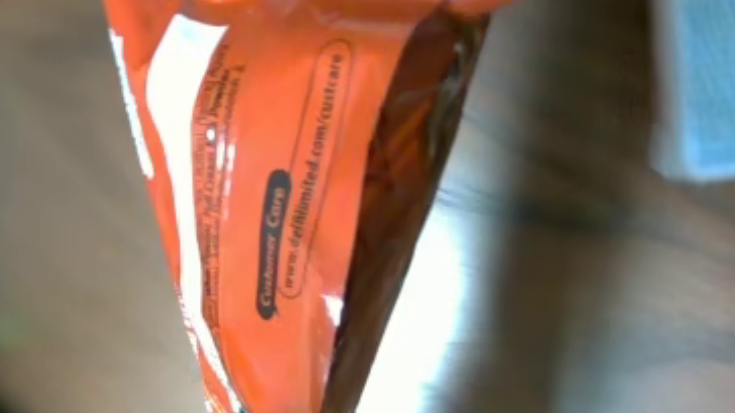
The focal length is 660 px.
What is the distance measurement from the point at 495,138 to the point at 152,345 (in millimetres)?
147

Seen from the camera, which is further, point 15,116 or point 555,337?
point 15,116

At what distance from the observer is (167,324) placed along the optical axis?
236mm

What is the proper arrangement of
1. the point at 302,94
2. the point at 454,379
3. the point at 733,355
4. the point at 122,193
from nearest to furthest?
1. the point at 302,94
2. the point at 733,355
3. the point at 454,379
4. the point at 122,193

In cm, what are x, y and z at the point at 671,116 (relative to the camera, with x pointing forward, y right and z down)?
(16.5, 7.1, -2.1)

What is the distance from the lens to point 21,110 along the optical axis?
0.831 ft

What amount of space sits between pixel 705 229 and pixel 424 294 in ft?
0.237

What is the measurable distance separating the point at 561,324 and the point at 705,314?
0.033 meters

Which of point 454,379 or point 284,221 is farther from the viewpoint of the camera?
point 454,379

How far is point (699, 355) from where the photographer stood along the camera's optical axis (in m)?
0.169

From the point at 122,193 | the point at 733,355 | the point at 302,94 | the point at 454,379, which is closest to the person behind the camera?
the point at 302,94

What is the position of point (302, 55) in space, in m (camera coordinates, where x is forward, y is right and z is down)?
(0.071, -0.007, -0.016)

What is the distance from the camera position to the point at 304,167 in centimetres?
7.1

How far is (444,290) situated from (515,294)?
0.77 inches

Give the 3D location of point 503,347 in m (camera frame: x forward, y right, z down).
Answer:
(0.188, 0.037, 0.039)

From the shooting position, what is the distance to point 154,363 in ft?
0.791

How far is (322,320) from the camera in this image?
0.234 ft

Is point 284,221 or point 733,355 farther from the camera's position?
point 733,355

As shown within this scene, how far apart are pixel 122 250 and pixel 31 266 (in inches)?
2.16

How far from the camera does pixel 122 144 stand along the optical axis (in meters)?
0.233

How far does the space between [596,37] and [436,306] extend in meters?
0.082

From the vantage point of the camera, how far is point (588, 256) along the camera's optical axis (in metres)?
0.176

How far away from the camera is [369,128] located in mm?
68
